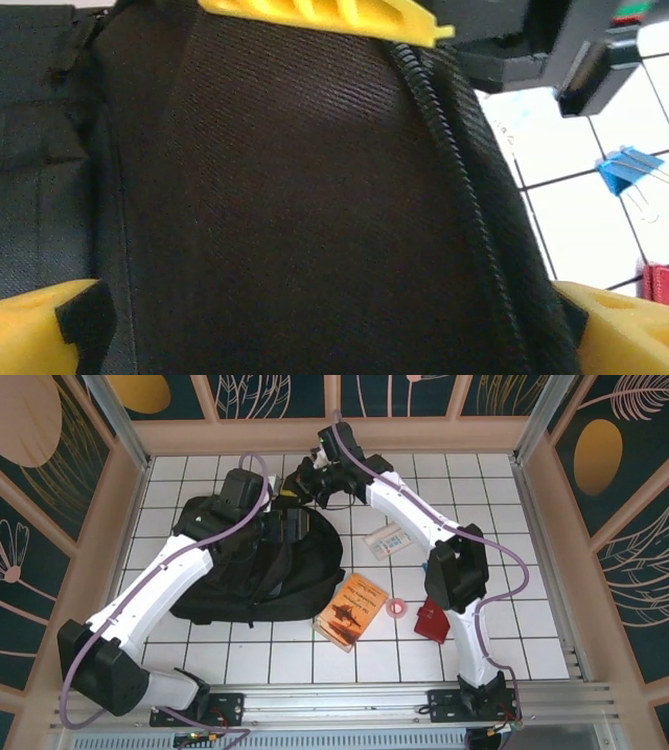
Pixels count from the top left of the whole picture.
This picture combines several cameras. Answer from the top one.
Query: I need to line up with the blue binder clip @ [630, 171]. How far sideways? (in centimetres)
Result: Right by 28.3 centimetres
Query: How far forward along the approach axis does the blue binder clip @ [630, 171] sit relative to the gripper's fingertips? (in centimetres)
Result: 27.3 centimetres
